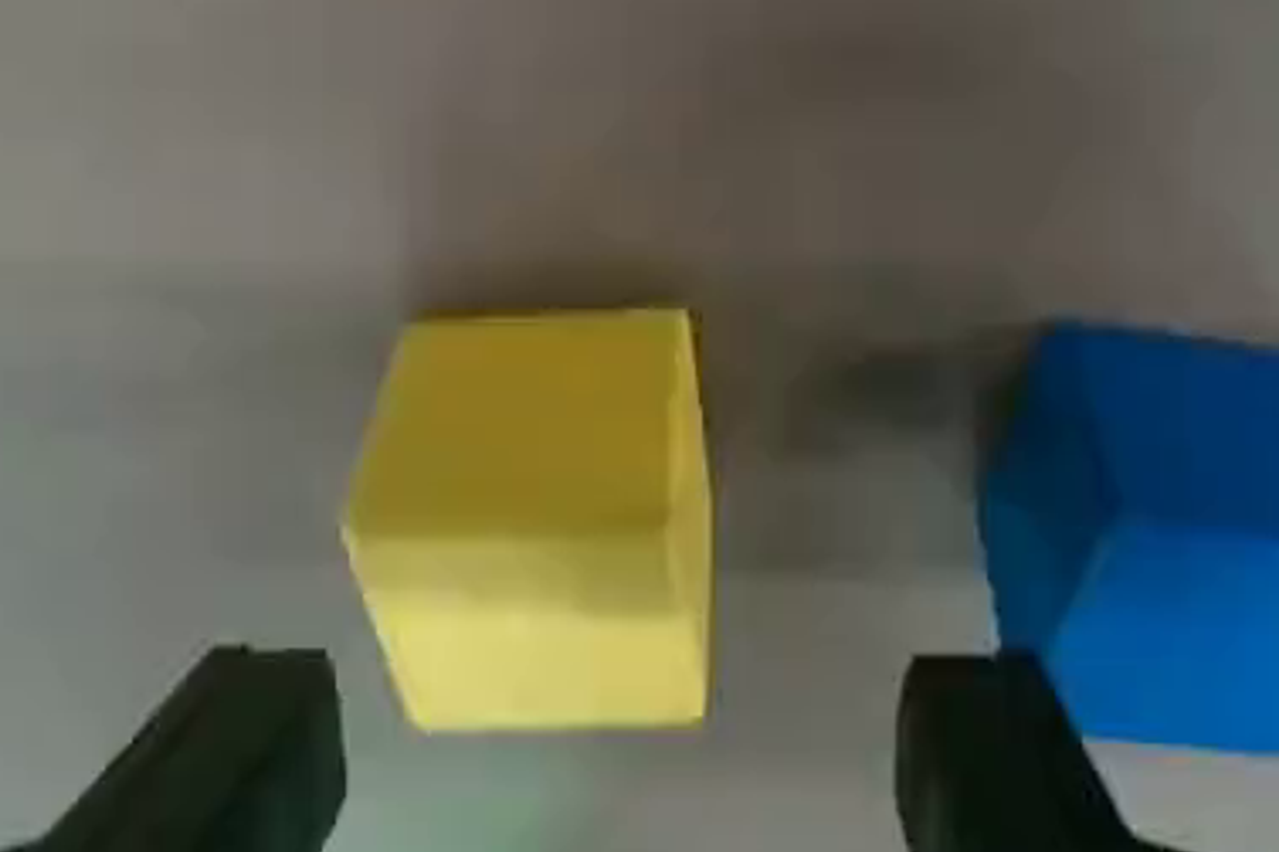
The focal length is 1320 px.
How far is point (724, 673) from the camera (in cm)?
27.7
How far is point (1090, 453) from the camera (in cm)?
19.6
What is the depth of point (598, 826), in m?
0.31
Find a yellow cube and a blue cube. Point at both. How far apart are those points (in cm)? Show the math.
Yellow cube: at (524, 527), depth ≈ 18.2 cm
Blue cube: at (1202, 551), depth ≈ 18.3 cm
Offset in the image plane ≈ 9.5 cm
Depth offset = 18.3 − 18.2 = 0.1 cm
Total distance = √(offset in the image plane² + depth offset²) = √(9.5² + 0.1²) = 9.5 cm
